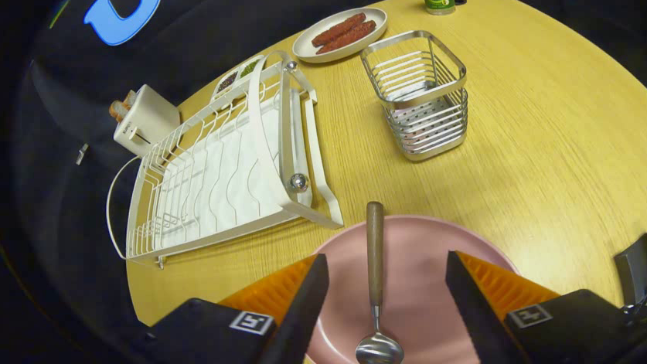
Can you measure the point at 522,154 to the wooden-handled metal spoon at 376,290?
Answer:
About 19.8 centimeters
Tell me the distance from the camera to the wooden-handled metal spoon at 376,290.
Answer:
About 19.3 centimeters
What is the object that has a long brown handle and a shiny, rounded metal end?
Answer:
A spoon.
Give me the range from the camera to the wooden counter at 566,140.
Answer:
About 15.9 centimeters
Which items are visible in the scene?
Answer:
The scene shows a white dish rack, a metal basket, a pink plate, a spoon with a wooden handle, and a white plate holding reddish-brown sausage-like items, among other things, on a table.
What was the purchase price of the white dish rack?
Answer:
The price of the dish rack cannot be determined from the photo.
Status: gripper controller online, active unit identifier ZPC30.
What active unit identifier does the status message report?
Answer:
The status message reports the active unit identifier as ZPC30.
